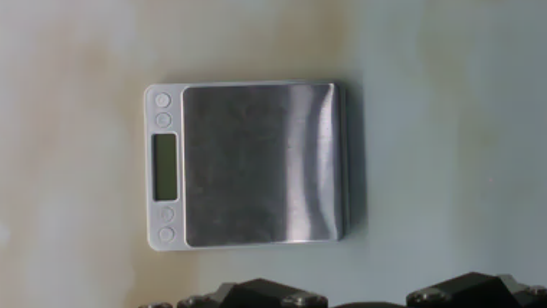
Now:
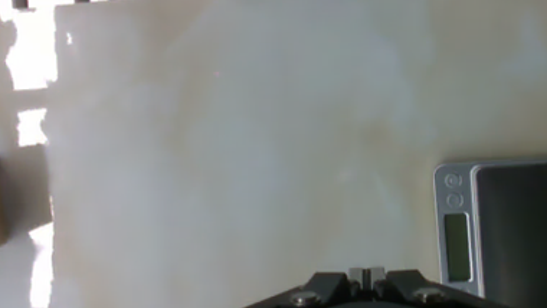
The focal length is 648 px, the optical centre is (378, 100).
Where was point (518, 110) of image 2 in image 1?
[236, 38]
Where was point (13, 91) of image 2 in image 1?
out of view
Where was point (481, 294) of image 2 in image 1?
[183, 214]
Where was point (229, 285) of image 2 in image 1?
out of view
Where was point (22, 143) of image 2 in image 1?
out of view
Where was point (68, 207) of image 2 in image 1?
out of view
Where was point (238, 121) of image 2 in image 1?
out of view
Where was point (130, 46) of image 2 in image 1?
out of view
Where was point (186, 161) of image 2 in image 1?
out of view
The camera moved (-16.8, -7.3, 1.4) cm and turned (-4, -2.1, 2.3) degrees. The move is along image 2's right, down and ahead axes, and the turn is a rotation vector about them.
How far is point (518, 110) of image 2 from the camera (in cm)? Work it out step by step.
Match in image 1: (236, 38)
Lens distortion: small
With the camera's turn undone = (236, 38) rotated by (4, 2.1, -2.3) degrees = (256, -2)
Disparity in x = 256 − 518 = -262 px
Pixels from centre = 256 − 378 = -122 px
Depth = (focal length × move right − pixels from centre × move ahead) / disparity = (648 × (-16.8) − (-122) × 1.4) / (-262) = (-10886.4 − (-170.8)) / (-262) = -10715.6 / (-262) = 40.9 cm
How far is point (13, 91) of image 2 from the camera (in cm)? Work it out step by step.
Match in image 1: out of view, so can't triangulate
Depth by eye ≈ 41.5 cm
